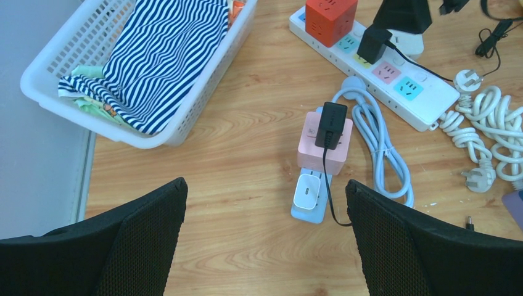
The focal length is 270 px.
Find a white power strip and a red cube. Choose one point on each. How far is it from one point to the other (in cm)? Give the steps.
White power strip: pixel (418, 95), depth: about 39.8 cm
Red cube: pixel (329, 13), depth: about 39.6 cm
Gap in the image plane: about 18.2 cm
Depth gap = 39.8 - 39.6 = 0.2 cm
Straight-line distance = sqrt(gap in the image plane^2 + depth gap^2) = sqrt(18.2^2 + 0.2^2) = 18.2 cm
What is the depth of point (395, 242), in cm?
9.1
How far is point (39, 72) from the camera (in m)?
0.39
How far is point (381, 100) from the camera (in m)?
0.43
